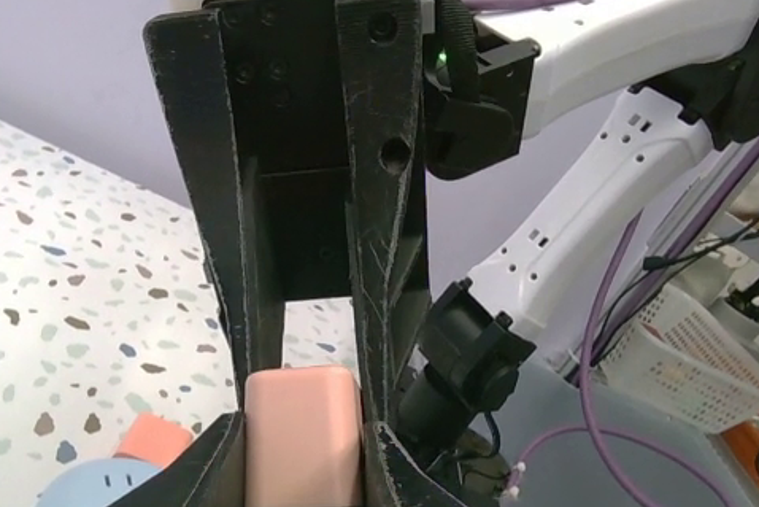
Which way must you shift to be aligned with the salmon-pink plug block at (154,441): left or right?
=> left
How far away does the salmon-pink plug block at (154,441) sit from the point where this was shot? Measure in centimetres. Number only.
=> 39.8
